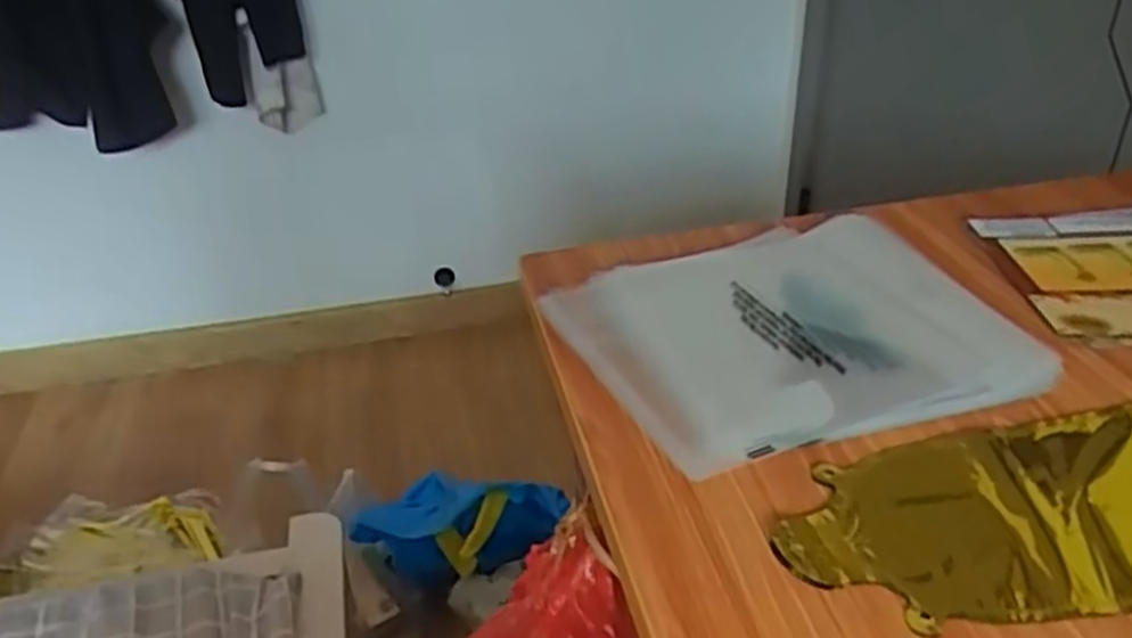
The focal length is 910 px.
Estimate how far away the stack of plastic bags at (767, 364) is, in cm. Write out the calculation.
Edges: (540, 300), (1059, 375)
Physical size: about 31.7 cm
Size in pixels = sqrt((1059 - 540)^2 + (375 - 300)^2) = 524 px
Distance = focal length * physical size / size in pixels = 910 * 31.7 / 524 = 55.1 cm
